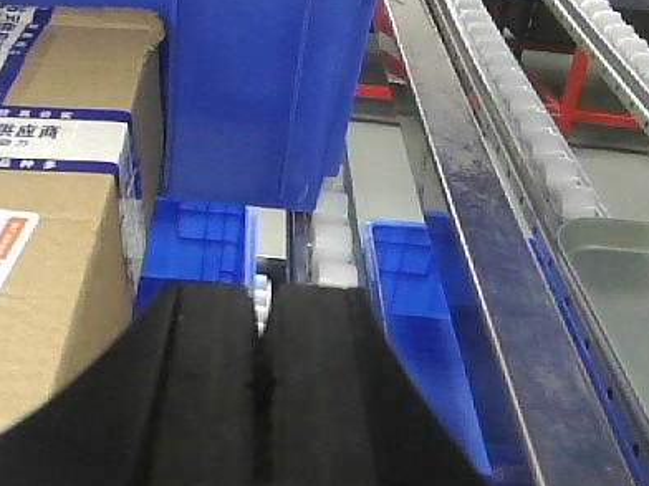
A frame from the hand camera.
<question>What's the length of the vector from point (154,437) to point (520,118), in cm?</question>
<answer>58.3</answer>
<question>Give me the range from the camera to point (320,349). (Unit: cm)</question>
<answer>10.1</answer>
<question>I'm trying to figure out if point (113,52) or point (154,437) is closer to the camera. Which?</question>
<answer>point (154,437)</answer>
<question>From the camera, how far is point (312,2), in cm?</question>
<answer>39.2</answer>
